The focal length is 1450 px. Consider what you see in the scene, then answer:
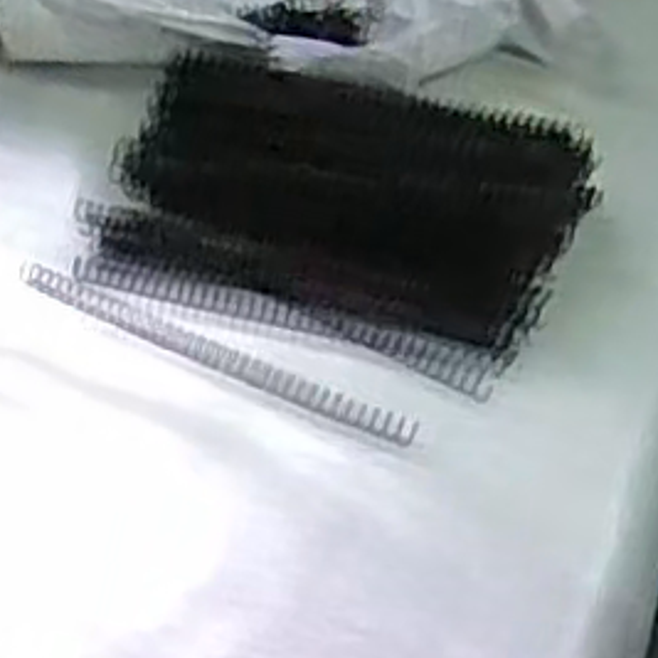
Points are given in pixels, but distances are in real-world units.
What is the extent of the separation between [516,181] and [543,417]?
0.14 metres

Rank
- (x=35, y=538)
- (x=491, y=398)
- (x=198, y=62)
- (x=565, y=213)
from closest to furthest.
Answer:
(x=35, y=538) → (x=491, y=398) → (x=565, y=213) → (x=198, y=62)

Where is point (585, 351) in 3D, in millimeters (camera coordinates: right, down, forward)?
(121, 10, 691)

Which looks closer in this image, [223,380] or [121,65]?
[223,380]

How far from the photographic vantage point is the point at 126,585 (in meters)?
0.57

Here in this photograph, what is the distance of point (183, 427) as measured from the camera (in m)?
0.64

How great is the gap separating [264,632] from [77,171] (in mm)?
325

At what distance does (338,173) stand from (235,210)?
0.187ft

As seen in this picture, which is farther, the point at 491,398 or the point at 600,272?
the point at 600,272

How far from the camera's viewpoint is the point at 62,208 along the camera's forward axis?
75.8 cm

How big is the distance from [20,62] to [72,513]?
37.9 cm

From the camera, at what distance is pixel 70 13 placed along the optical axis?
0.78 meters

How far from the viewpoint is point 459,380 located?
0.67 metres

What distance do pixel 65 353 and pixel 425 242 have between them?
0.18 metres

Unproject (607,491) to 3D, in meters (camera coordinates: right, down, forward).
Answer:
(0.117, 0.068, 0.617)

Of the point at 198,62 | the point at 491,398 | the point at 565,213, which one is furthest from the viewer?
the point at 198,62

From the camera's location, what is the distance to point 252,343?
0.69 m

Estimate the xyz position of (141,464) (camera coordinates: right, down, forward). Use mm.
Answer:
(-80, 58, 618)

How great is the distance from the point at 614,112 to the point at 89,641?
481 millimetres

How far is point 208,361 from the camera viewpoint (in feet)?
2.23

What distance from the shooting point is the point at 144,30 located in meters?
0.79

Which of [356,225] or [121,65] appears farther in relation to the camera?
[121,65]

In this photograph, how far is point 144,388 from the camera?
0.66m
